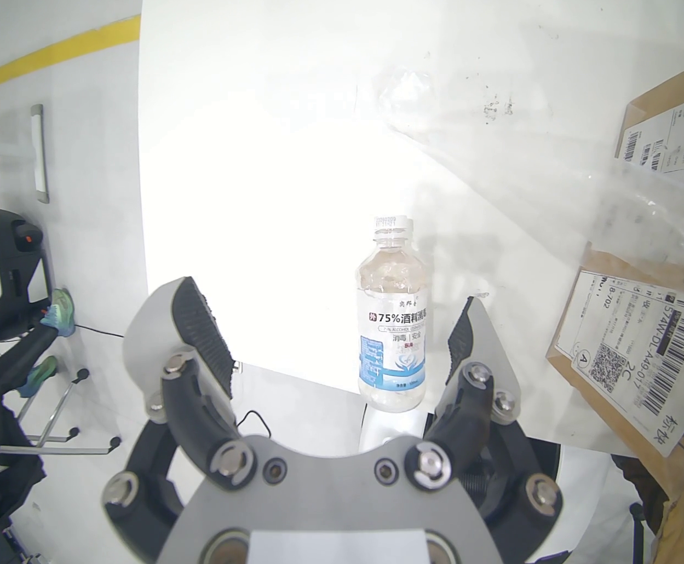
Ranking the point at (558, 312) and the point at (97, 199) by distance from the camera, which comes out farther? Use a full sentence. Answer: Of the point at (558, 312) and the point at (97, 199), the more distant from the viewpoint is the point at (97, 199).
Please determine how far apart the point at (285, 210) and the point at (558, 312) are. Report lengths in centimeters. Use a full sentence. Answer: In the real scene, the point at (285, 210) and the point at (558, 312) are separated by 29.2 cm, point to point.
Which of the two, the point at (72, 295) or the point at (389, 207), is further from the camera? Use a full sentence. Answer: Of the point at (72, 295) and the point at (389, 207), the one sitting further away is the point at (72, 295).
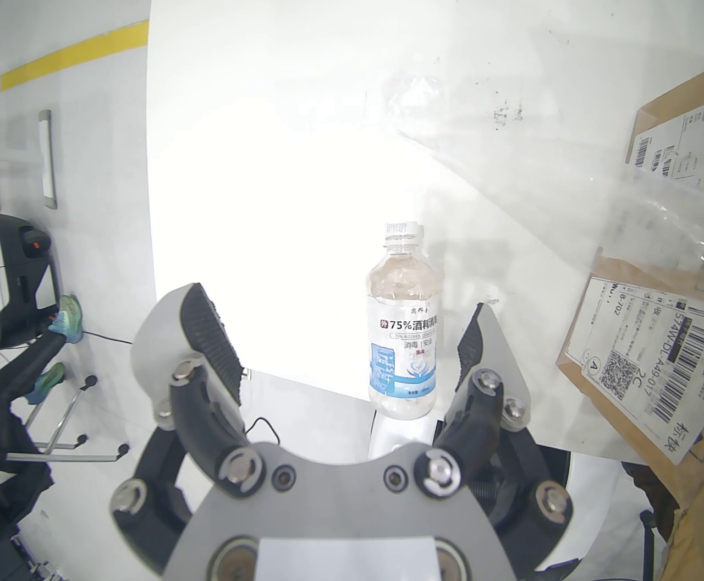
Ranking the point at (97, 554) and the point at (197, 189) by distance from the camera, which comes out farther? Use a full sentence. Answer: Of the point at (97, 554) and the point at (197, 189), the more distant from the viewpoint is the point at (97, 554).
Please determine how far apart the point at (157, 18) and the point at (197, 189) are. Report lengths in centimeters. Use a full sentence. Answer: In the real scene, the point at (157, 18) and the point at (197, 189) are separated by 21.1 cm, point to point.
Which of the two, the point at (157, 18) or the point at (570, 356), is further from the camera? Use a full sentence. Answer: Of the point at (157, 18) and the point at (570, 356), the one sitting further away is the point at (157, 18).
